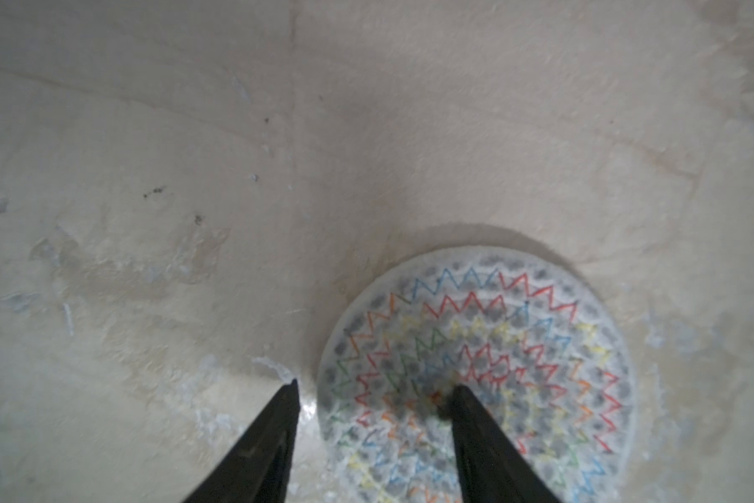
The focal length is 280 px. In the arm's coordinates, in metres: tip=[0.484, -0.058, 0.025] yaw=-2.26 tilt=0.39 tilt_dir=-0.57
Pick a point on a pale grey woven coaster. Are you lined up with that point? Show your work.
Pale grey woven coaster: pixel (531, 348)
Spot straight below the gripper: (371, 399)
Error right in the image: about 0.056 m
Error up in the image: about 0.016 m
Image right, in the arm's axes = (cos(yaw), sin(yaw)) = (cos(-2.26), sin(-2.26)) = (-0.636, -0.772)
Image up, in the arm's axes = (-sin(yaw), cos(yaw)) = (0.772, -0.636)
Move = error right * image right + error up * image up = 0.056 * (-0.636, -0.772) + 0.016 * (0.772, -0.636) = (-0.023, -0.053) m
Target = tip + move = (0.484, -0.058) + (-0.023, -0.053) = (0.461, -0.111) m
Distance to move = sqrt((-0.023)^2 + (-0.053)^2) = 0.058 m
Lined up (within 0.02 m)? 0.058 >= 0.02, so no
